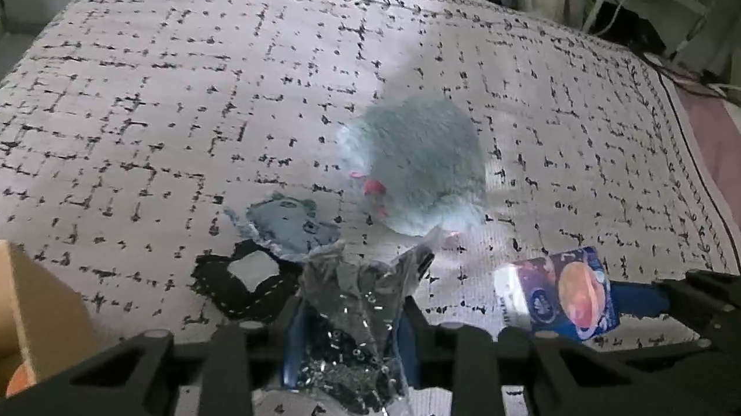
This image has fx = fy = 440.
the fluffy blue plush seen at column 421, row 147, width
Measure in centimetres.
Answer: Close to 7.1 cm.
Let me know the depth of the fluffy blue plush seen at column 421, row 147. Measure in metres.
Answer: 0.241 m.
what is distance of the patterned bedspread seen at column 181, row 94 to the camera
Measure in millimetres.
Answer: It's 334 mm away.
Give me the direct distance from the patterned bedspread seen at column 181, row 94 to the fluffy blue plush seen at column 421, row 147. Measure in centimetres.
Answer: Best guess: 21.2 cm.
